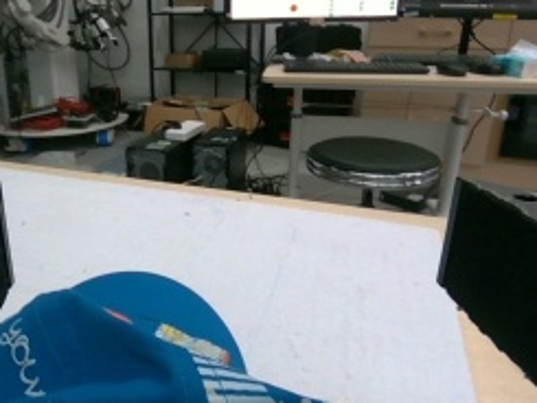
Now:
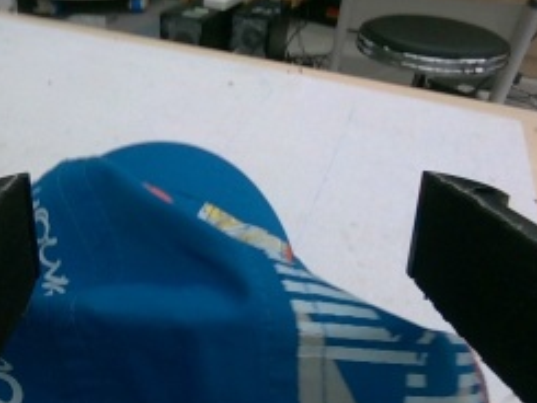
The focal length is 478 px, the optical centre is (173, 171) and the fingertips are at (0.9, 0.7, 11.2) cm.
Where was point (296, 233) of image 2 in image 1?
[248, 345]
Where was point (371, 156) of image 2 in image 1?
[312, 271]
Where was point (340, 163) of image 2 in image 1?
[285, 279]
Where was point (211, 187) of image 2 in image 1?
[168, 309]
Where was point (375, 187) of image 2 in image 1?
[316, 298]
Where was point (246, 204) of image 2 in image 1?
[199, 322]
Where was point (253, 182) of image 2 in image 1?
[207, 302]
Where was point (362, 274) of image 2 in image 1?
[306, 378]
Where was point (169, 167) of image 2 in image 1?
[131, 294]
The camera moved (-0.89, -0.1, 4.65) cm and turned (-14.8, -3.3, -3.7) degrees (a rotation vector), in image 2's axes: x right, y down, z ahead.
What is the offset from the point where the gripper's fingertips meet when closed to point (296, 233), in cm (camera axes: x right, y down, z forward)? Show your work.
Match in image 1: (248, 345)
Lens distortion: small
Corrected for the turn = (248, 345) rotated by (14.8, 3.3, 3.7) degrees = (264, 221)
Disparity in x = 264 - 296 = -32 px
Pixels from centre = 264 - 173 = 91 px
Depth = (focal length * move right - pixels from centre * move ahead) / disparity = (478 * (-0.89) - 91 * 4.65) / (-32) = (-425.42 - 423.15) / (-32) = -848.57 / (-32) = 26.5 cm
Right of the camera = (x - centre x) * depth / focal length = (296 - 173) * 26.5 / 478 = 6.8 cm
Down from the camera = (y - centre y) * depth / focal length = (233 - 171) * 26.5 / 478 = 3.4 cm
From the fingertips = (right, down, depth) - fingertips = (6.8, 3.4, 26.5) - (0.9, 0.7, 11.2) = (5.9, 2.7, 15.3) cm
Is that point where the fingertips would close? no
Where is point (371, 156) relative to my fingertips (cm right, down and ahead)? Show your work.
Match in image 1: (312, 271)
Lens distortion: small
Corrected for the turn = (312, 271) rotated by (14.8, 3.3, 3.7) degrees = (336, 156)
Disparity in x = 336 - 371 = -35 px
Pixels from centre = 336 - 173 = 163 px
Depth = (focal length * move right - pixels from centre * move ahead) / disparity = (478 * (-0.89) - 163 * 4.65) / (-35) = (-425.42 - 757.95) / (-35) = -1183.37 / (-35) = 33.8 cm
Right of the camera = (x - centre x) * depth / focal length = (371 - 173) * 33.8 / 478 = 14.0 cm
Down from the camera = (y - centre y) * depth / focal length = (156 - 171) * 33.8 / 478 = -1.1 cm
From the fingertips = (right, down, depth) - fingertips = (14.0, -1.1, 33.8) - (0.9, 0.7, 11.2) = (13.1, -1.8, 22.6) cm
Is that point where the fingertips would close? no
